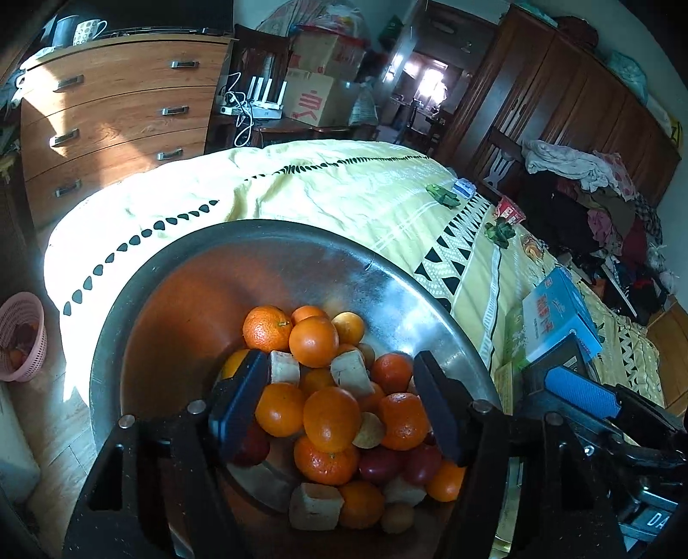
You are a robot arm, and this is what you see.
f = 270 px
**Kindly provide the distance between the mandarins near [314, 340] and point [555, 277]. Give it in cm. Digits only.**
41.6

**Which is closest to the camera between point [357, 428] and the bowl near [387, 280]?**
point [357, 428]

